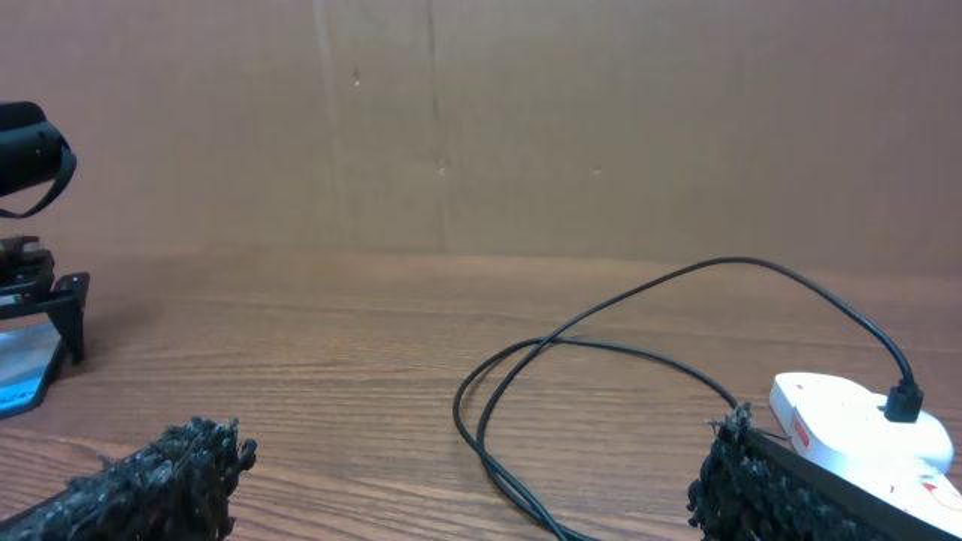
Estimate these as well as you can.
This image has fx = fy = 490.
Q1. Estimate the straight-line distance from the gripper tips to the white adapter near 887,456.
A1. 27.3 cm

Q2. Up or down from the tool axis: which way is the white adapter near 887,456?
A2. down

